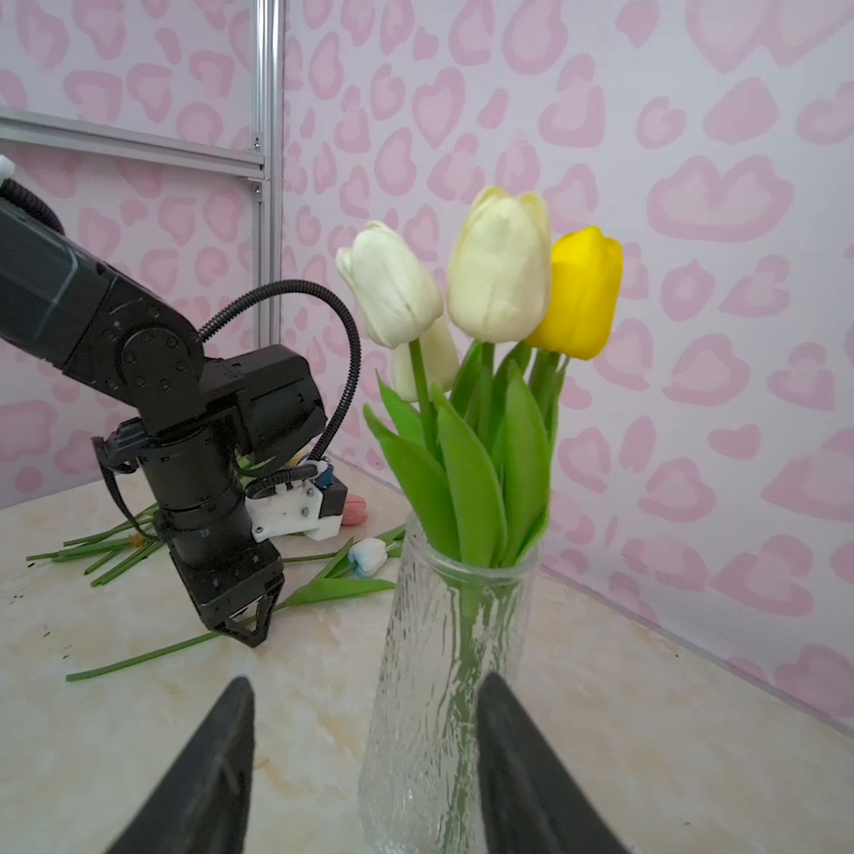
Once the picture is rotated 180 degrees, which would have the larger top-origin y pixel value, the vase at pixel (460, 609) or the white tulip at pixel (393, 286)?

The white tulip.

Were the vase at pixel (460, 609) moved across to the gripper's other side, would it appear left of the gripper in the image?

Yes.

